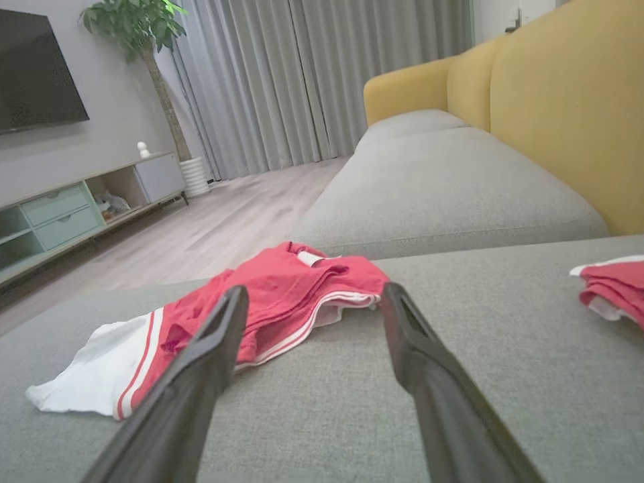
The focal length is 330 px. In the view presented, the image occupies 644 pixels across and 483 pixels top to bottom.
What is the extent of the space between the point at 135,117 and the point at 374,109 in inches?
84.74

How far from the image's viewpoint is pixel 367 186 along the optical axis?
81.0 cm

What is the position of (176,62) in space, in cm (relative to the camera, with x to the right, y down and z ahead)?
(-159.4, -195.8, 366.5)

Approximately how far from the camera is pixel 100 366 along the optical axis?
1.014ft

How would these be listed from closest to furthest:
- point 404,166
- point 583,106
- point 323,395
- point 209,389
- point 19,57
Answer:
point 209,389, point 323,395, point 583,106, point 404,166, point 19,57

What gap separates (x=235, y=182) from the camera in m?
3.740

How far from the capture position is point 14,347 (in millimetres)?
411

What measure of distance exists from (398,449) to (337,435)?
37mm

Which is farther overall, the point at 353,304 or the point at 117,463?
the point at 353,304

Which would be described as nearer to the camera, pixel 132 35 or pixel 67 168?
pixel 67 168

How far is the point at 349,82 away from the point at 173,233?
232.7 centimetres

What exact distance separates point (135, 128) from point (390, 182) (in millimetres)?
3042

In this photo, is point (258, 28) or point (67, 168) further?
point (258, 28)

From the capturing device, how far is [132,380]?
268 mm

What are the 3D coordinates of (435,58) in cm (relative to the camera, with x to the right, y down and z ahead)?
(105.7, -170.7, 321.9)

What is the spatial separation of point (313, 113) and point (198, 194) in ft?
4.838

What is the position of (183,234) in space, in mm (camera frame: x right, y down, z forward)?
(-919, -47, 2166)

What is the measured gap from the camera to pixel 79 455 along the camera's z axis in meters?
0.216

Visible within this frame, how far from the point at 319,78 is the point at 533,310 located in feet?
11.923

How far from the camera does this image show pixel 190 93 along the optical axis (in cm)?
376.5

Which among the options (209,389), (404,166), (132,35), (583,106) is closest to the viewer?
(209,389)

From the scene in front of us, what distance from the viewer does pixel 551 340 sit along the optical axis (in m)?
0.228

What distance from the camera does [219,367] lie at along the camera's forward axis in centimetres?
7.8
